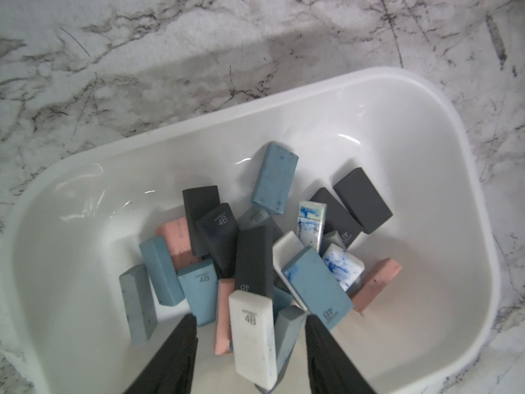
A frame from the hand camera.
Prompt: Forward distance along the tool axis, fingertips to the white eraser at <254, 344>? In metres, please.
Response: ~0.009 m

Prompt: Measure the sideways offset of the white eraser at <254, 344> from the jaws. In metres, please.
Response: right 0.004 m

Prompt: Give the vertical distance between the gripper's pointing direction and the white eraser at <254, 344> in the hand-mounted camera view. In metres, please.
Response: down 0.027 m

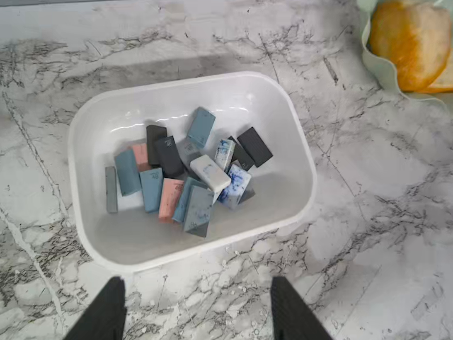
Prompt: Forward distance along the tool axis, fingertips to the storage box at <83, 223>? In metres, please.
Response: ~0.119 m

Prompt: Measure the sideways offset of the storage box from the jaws. In metres, please.
Response: left 0.094 m

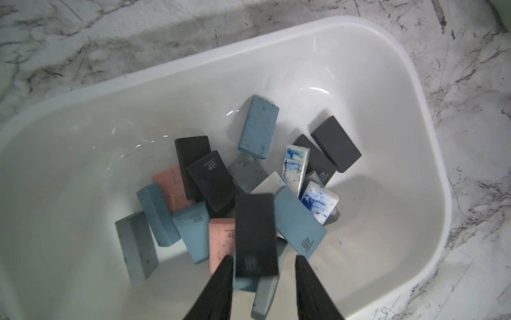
Prompt: Forward distance along the tool axis, fingertips to the storage box at <373, 96>? In metres, please.
Response: ~0.080 m

Prompt: Measure the sideways offset of the storage box at <373, 96> from the jaws. In metres, please.
Response: right 0.085 m

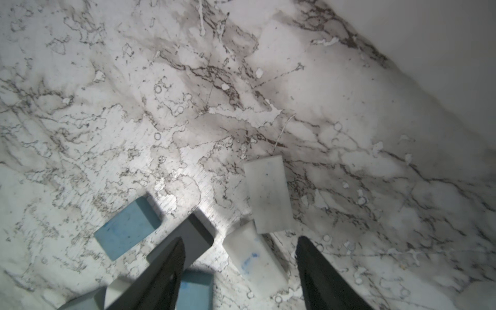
Prompt: Forward distance along the tool axis, fingertips to the white eraser at <252, 257>? In metres, please.
Response: ~0.014 m

Prompt: Measure the sideways offset of the dark grey eraser at <188, 236> from the jaws. In metres, please.
Response: left 0.039 m

